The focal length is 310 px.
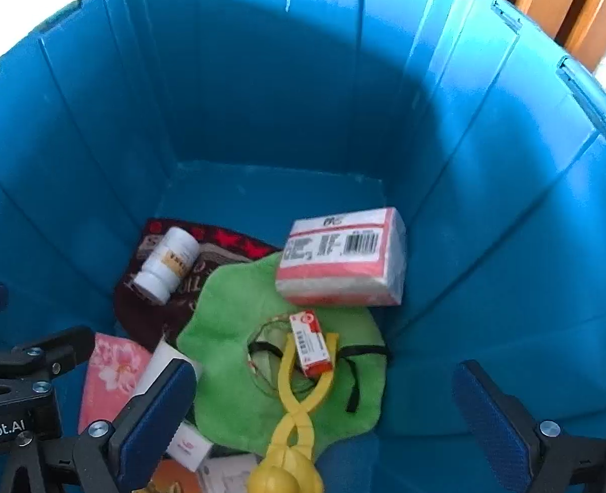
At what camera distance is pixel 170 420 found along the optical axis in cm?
8.4

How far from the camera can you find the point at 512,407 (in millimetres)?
66

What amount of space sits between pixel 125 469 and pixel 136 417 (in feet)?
0.061

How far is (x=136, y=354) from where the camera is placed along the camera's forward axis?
0.645 feet

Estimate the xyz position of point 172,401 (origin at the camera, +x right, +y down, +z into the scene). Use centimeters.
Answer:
(-4.5, 5.1, 8.9)

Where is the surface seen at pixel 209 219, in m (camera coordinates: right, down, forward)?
(-0.091, -0.027, 0.294)

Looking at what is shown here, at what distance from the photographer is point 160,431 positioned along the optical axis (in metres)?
0.076

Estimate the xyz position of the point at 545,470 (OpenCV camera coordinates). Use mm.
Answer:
(53, 49, 39)

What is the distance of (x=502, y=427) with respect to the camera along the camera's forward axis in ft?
0.202

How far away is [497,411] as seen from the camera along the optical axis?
2.62 inches

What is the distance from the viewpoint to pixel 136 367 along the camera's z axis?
19.2 cm

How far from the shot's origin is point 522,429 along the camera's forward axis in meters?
0.056

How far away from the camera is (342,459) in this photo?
8.33 inches
